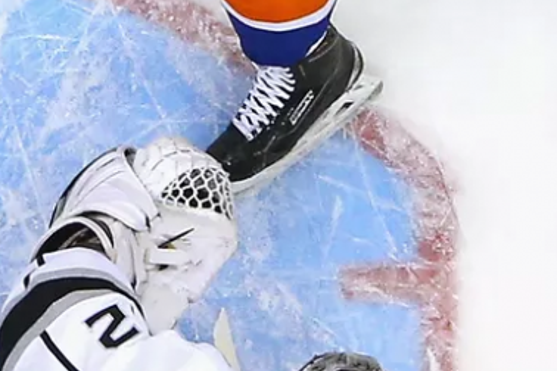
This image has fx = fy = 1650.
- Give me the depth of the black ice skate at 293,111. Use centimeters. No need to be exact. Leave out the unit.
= 286
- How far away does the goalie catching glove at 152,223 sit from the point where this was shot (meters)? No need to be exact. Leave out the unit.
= 2.57
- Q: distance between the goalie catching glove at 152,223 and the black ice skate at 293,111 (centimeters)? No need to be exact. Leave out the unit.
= 42
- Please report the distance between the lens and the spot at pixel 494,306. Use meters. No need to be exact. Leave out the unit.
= 2.89
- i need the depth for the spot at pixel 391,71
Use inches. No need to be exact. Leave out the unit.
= 117
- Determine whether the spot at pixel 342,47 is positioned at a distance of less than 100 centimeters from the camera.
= No
